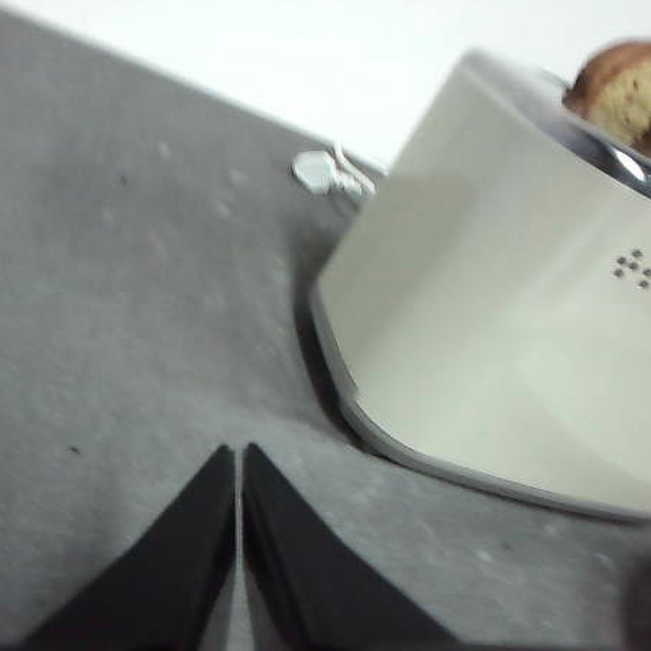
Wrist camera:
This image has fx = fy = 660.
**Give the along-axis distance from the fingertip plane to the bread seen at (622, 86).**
approximately 0.235 meters

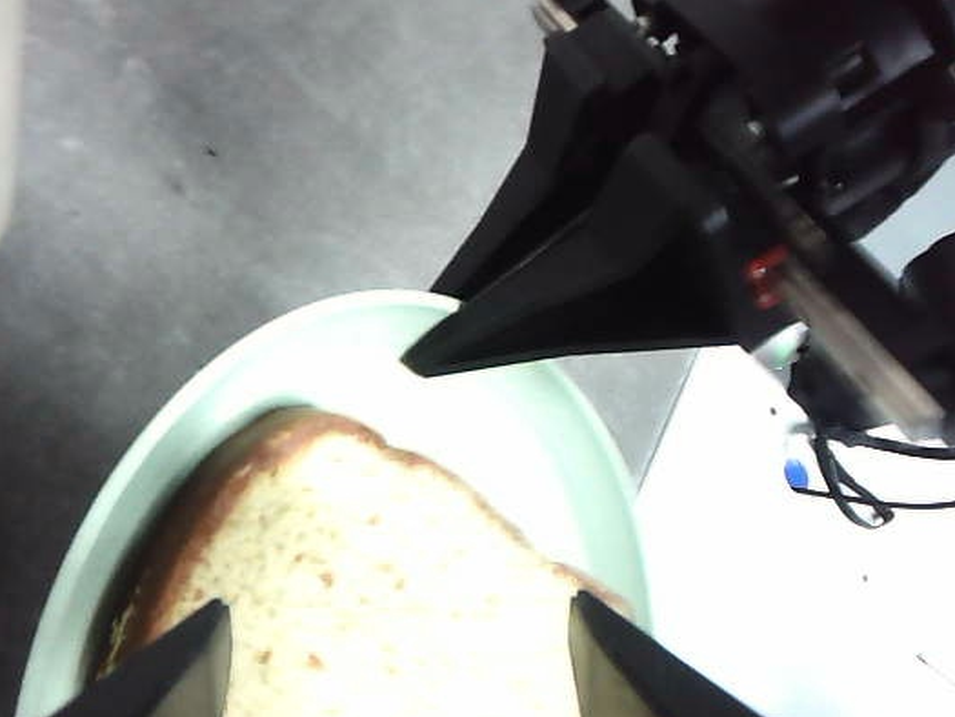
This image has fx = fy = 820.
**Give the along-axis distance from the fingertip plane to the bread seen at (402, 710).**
approximately 0.040 meters

